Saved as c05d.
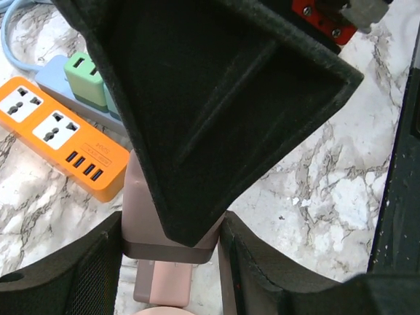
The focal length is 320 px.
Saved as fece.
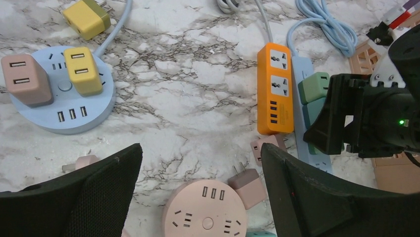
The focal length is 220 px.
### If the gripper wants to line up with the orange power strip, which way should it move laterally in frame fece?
Right.

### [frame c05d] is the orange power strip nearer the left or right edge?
Left.

